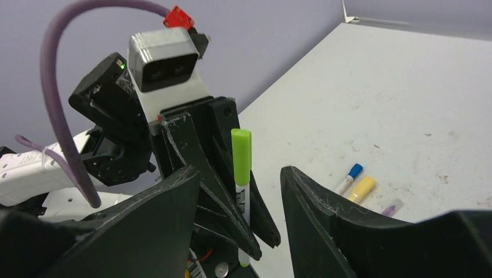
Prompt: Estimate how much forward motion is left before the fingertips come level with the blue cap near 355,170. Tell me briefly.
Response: 185 millimetres ahead.

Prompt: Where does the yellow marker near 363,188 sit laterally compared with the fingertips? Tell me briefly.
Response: Close to 222 millimetres right.

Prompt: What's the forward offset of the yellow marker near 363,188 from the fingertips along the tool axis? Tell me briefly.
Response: Roughly 143 millimetres.

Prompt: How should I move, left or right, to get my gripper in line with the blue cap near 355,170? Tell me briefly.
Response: Right.

